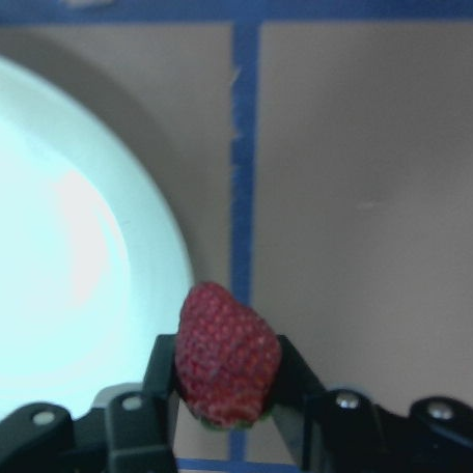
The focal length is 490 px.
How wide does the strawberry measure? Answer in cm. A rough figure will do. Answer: 3
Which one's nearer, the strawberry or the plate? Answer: strawberry
